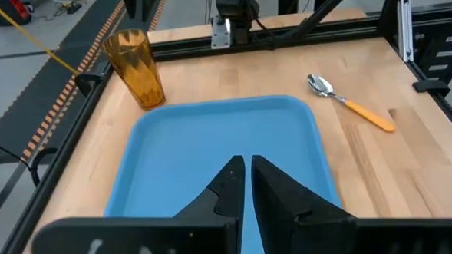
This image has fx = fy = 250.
How far is the cup from the fingertips along the camera's axes (x right, y forward, z up)? Express x, y, z in m as the signed offset from the fingertips to it. -> [-0.182, 0.363, 0.151]
